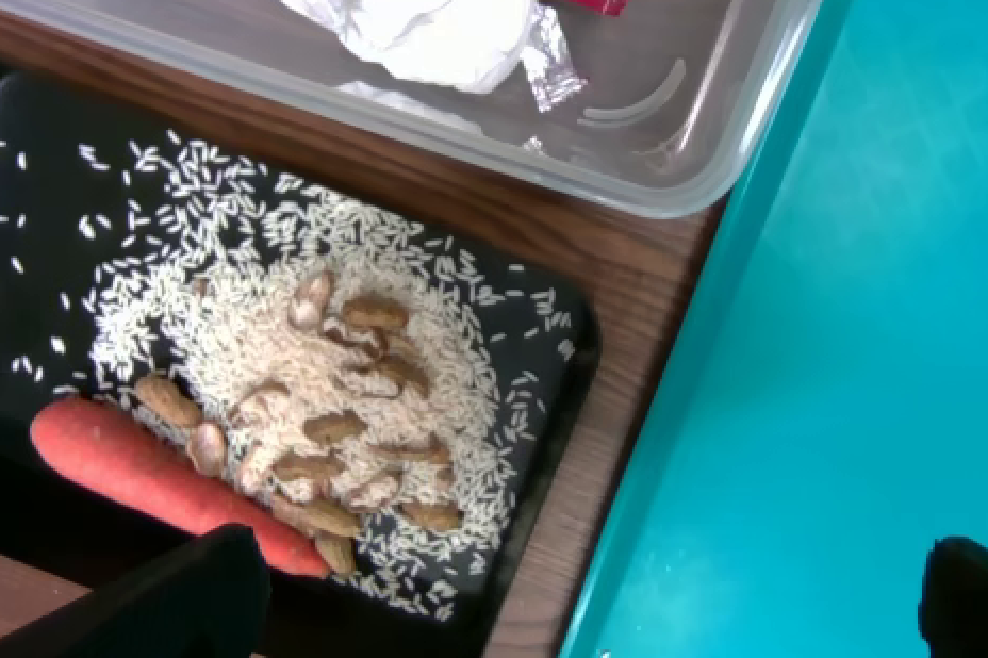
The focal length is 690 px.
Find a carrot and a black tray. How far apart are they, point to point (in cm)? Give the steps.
Carrot: pixel (94, 446), depth ≈ 27.8 cm
Black tray: pixel (392, 654), depth ≈ 29.4 cm
Difference in the image plane ≈ 14.8 cm
Depth difference = 29.4 − 27.8 = 1.6 cm
Total distance = √(difference in the image plane² + depth difference²) = √(14.8² + 1.6²) = 14.9 cm
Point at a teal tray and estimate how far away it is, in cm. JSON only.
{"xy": [974, 356], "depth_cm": 25.9}
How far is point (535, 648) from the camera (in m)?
0.308
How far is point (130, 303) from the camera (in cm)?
28.3
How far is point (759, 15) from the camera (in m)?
0.236
